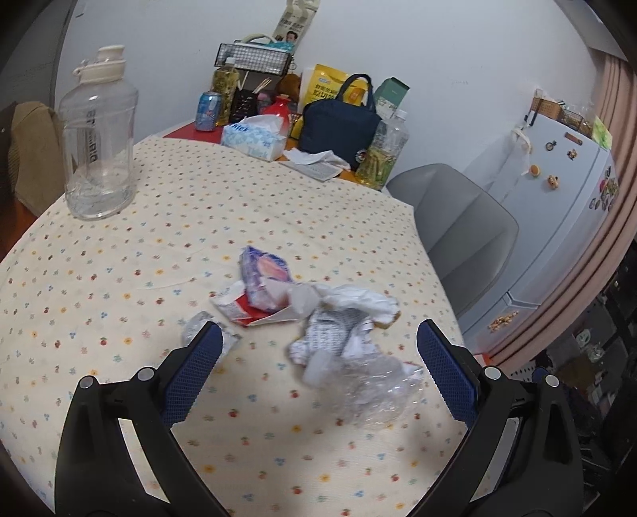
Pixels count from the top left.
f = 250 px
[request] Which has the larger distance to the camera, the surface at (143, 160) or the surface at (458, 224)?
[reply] surface at (458, 224)
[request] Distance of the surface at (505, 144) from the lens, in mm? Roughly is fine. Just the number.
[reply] 888
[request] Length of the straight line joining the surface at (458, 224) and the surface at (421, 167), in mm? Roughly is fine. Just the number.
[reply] 232
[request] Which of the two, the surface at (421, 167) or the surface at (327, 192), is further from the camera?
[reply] surface at (421, 167)
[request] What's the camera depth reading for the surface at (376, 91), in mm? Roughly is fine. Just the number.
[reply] 802
